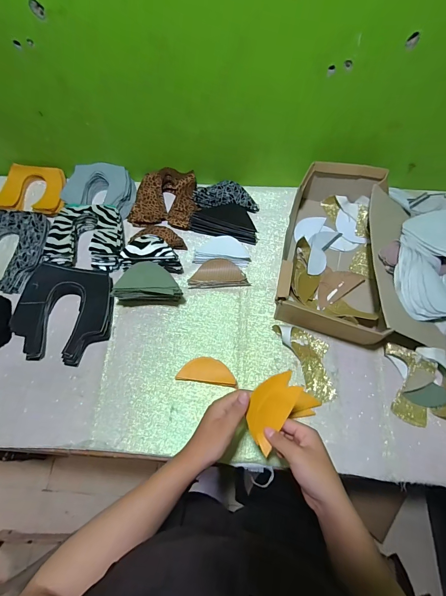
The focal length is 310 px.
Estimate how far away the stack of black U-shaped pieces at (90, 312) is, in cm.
60.5
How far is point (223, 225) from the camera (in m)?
0.670
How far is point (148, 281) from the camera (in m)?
0.566
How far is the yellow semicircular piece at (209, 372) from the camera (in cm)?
57.7
